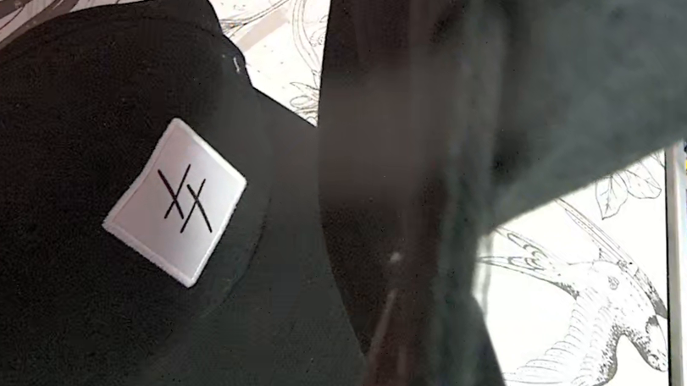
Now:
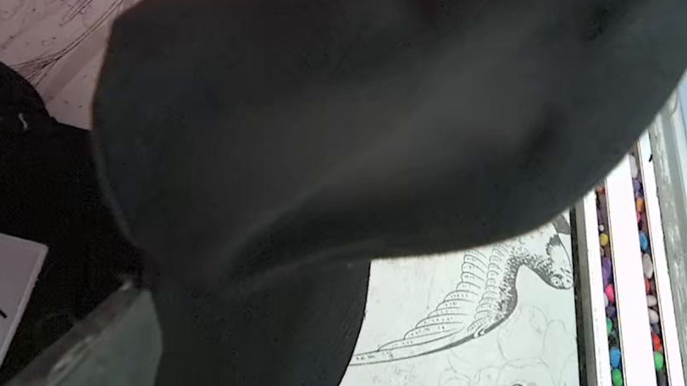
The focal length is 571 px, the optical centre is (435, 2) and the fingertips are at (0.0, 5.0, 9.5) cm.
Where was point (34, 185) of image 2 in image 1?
[240, 122]
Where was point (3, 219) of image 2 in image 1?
[221, 144]
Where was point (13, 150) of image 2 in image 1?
[230, 85]
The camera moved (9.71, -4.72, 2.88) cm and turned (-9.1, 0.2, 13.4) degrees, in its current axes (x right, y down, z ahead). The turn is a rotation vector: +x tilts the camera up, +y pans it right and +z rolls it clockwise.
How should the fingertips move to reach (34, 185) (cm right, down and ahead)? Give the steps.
In image 1: (240, 122)
Lens distortion: small
With the camera's turn undone = (240, 122) rotated by (9.1, -0.2, -13.4) degrees = (265, 71)
Shift in x = 265 − 34 = 231 px
Pixels from centre = 265 − 435 = -170 px
Depth = (focal length × move right − pixels from centre × move ahead) ÷ shift = (571 × 9.71 − (-170) × 2.88) ÷ 231 = (5544.41 − (-489.6)) ÷ 231 = 6034.01 ÷ 231 = 26.1 cm
Right of the camera ≈ -18.3 cm
Down from the camera ≈ 7.9 cm
Offset = (right, down, depth) − fingertips = (-18.3, 7.9, 26.1) − (0.0, 5.0, 9.5) = (-18.3, 2.9, 16.6) cm
Is that point where the fingertips would close? no
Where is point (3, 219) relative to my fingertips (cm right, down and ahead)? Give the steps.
In image 1: (221, 144)
Lens distortion: small
With the camera's turn undone = (221, 144) rotated by (9.1, -0.2, -13.4) degrees = (253, 96)
Shift in x = 253 − 3 = 250 px
Pixels from centre = 253 − 435 = -182 px
Depth = (focal length × move right − pixels from centre × move ahead) ÷ shift = (571 × 9.71 − (-182) × 2.88) ÷ 250 = (5544.41 − (-524.16)) ÷ 250 = 6068.57 ÷ 250 = 24.3 cm
Right of the camera ≈ -18.4 cm
Down from the camera ≈ 8.6 cm
Offset = (right, down, depth) − fingertips = (-18.4, 8.6, 24.3) − (0.0, 5.0, 9.5) = (-18.4, 3.6, 14.8) cm
Is that point where the fingertips would close? no
